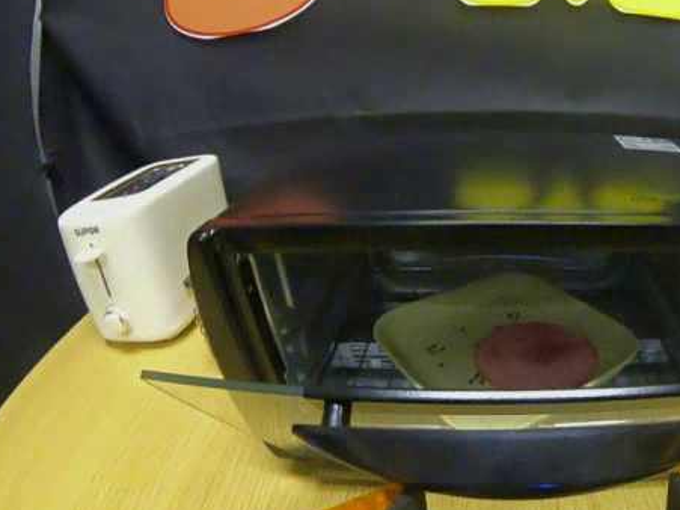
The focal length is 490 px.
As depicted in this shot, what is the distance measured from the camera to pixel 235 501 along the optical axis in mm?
272

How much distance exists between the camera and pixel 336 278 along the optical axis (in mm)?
330

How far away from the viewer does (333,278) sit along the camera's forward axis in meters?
0.33

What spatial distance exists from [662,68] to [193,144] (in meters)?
0.64

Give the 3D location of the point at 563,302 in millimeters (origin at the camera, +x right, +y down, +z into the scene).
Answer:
(146, 36, 290)

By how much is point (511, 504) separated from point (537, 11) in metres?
0.59

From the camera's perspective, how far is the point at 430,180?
0.23 metres

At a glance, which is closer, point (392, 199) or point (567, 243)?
point (567, 243)

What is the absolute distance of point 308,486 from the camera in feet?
0.90

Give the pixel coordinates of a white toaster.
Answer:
[140, 242]

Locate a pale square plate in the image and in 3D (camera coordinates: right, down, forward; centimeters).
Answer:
[445,323], at (6.8, 5.1, 30.6)

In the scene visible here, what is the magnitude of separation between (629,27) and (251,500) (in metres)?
0.67

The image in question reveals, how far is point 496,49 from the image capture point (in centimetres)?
52.3

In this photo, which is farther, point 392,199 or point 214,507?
point 214,507

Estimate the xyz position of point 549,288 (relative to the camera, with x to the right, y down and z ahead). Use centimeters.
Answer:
(14.2, 2.6, 30.5)

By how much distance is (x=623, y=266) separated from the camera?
0.32m

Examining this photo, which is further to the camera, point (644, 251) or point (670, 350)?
point (670, 350)

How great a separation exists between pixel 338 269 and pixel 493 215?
170 millimetres

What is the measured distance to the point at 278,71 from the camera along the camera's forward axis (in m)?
0.60
